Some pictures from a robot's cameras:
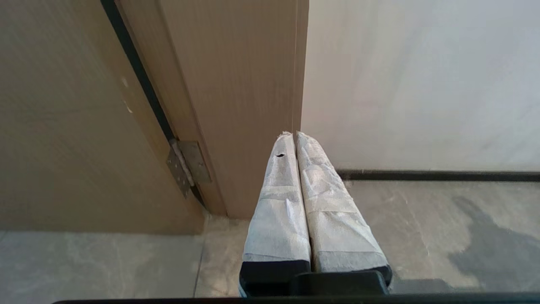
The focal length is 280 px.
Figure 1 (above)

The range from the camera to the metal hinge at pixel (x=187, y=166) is 0.637 meters.
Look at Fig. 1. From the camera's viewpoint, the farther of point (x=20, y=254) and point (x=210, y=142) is point (x=20, y=254).
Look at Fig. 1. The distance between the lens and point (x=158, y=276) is 0.707 meters.
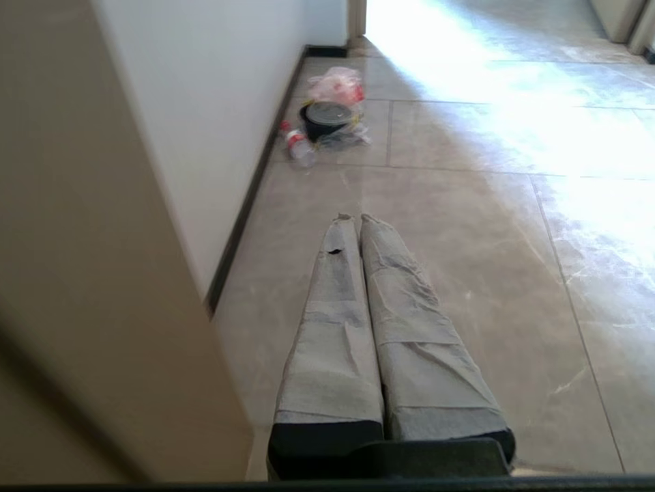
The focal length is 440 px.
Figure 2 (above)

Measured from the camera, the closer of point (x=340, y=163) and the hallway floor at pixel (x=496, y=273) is the hallway floor at pixel (x=496, y=273).
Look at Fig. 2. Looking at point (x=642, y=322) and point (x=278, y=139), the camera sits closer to point (x=642, y=322).
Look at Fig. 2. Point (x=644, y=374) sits 0.838 meters from the camera.
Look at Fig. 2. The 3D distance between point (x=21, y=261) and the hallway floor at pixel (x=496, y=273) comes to 0.967 meters.
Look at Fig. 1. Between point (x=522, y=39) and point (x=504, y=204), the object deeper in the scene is point (x=504, y=204).
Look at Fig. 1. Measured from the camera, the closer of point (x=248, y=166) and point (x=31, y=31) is point (x=31, y=31).
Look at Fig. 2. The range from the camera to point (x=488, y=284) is 1.003 meters.
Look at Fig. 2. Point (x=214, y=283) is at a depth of 0.971 meters.
